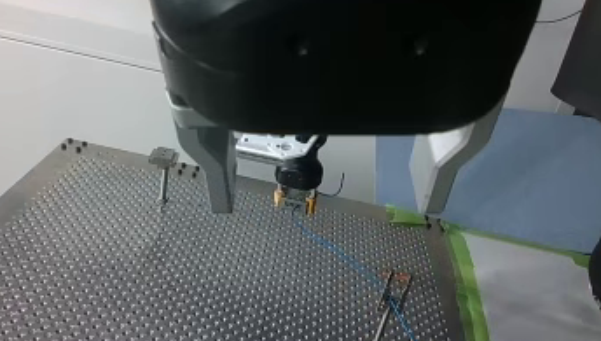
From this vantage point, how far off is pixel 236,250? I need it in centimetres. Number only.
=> 90
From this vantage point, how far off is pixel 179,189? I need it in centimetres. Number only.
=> 103
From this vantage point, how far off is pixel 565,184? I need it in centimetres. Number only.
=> 129
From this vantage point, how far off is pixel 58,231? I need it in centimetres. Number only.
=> 85
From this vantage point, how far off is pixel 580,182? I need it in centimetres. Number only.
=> 130
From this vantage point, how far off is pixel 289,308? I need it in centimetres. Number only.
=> 80
